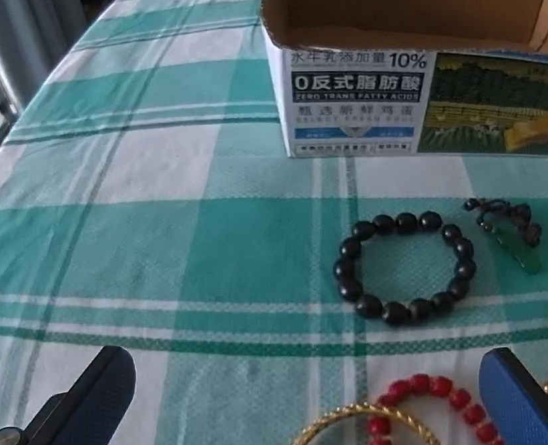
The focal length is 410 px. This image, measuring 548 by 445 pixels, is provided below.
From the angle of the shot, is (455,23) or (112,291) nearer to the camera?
(112,291)

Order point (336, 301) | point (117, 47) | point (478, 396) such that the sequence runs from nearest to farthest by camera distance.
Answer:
point (478, 396)
point (336, 301)
point (117, 47)

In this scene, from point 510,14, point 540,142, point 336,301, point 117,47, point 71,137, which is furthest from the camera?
point 117,47

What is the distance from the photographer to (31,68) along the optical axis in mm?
1378

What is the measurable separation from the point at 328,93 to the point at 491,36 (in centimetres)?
27.5

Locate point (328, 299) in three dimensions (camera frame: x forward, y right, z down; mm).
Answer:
(201, 27, 38)

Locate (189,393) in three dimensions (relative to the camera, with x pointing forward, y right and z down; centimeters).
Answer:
(17.5, -4.0, 7.8)

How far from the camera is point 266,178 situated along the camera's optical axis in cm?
25.8

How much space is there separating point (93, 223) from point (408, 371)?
7.97 inches

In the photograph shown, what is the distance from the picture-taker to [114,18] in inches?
19.03

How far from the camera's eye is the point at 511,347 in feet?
0.566

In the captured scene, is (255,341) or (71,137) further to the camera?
(71,137)

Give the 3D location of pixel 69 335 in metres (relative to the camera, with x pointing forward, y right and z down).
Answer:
(0.196, -0.110, 0.059)

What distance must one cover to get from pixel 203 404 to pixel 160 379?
2.4 centimetres

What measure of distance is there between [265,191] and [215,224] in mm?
38

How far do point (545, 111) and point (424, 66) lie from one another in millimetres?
97

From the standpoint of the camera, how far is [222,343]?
19.0 cm

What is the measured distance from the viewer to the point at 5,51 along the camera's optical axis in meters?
1.264

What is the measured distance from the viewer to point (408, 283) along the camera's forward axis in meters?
0.202

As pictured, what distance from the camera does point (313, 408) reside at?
16.7 centimetres

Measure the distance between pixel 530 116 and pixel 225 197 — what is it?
20.6 cm

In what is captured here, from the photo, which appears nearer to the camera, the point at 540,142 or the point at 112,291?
the point at 112,291

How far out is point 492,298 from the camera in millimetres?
191
